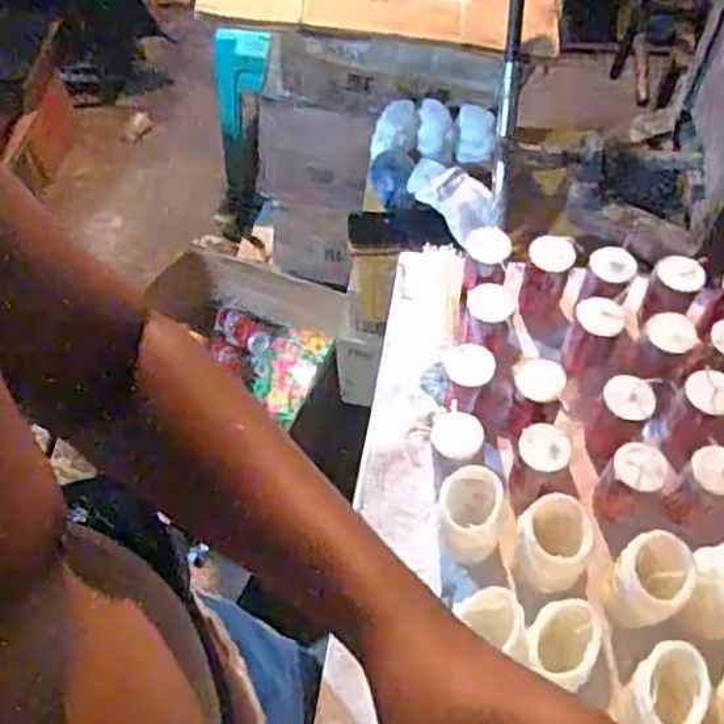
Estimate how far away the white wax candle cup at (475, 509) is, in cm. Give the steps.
Edges: (475, 464), (463, 564)
Physical span ≈ 9.8 cm
Apparent span = √((475 - 463)² + (564 - 464)²) = 101 px
Focal length ≈ 770 px
Distance = focal length × physical span / apparent span = 770 × 9.8 / 101 = 74.7 cm
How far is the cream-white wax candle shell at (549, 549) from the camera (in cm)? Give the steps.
Edges: (553, 493), (553, 594)
Physical span ≈ 9.5 cm
Apparent span = 594 - 493 = 101 px
Distance = focal length × physical span / apparent span = 770 × 9.5 / 101 = 72.4 cm
